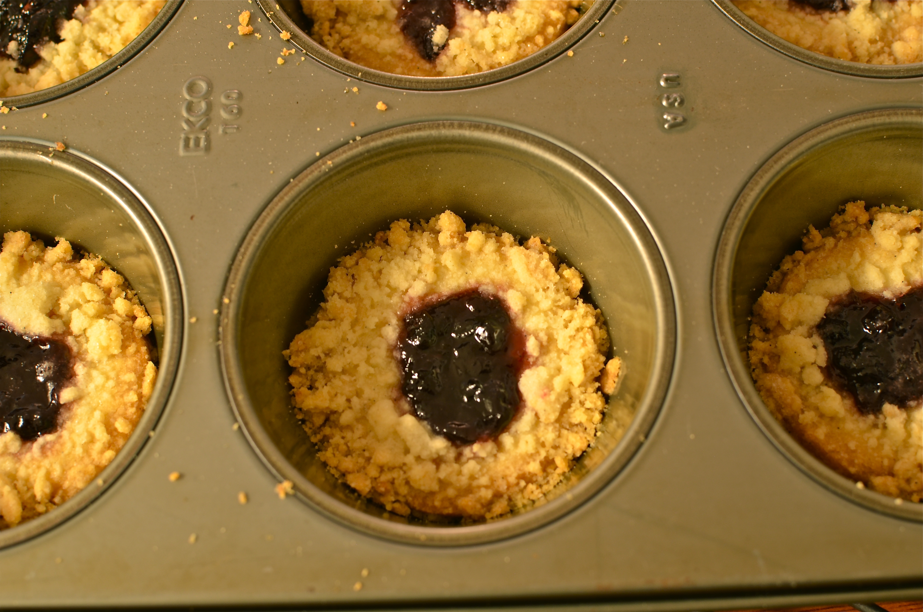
**Question:** Ignore everything else; how wide is the muffin cup at 424,192? No need to be exact.
**Answer:** Probably around 3 in.

**Question:** Report the depth value at the muffin cup at 424,192. No need to be exact.
**Answer:** Somewhere near 6 in.

**Question:** How far off is the blueberry jam filling at 463,366 from whoever took this picture? No need to be exact.
**Answer:** Maybe 5 in.

**Question:** the blueberry jam filling at 463,366 broader than 0.39 in
(Y/N)
**Answer:** Y

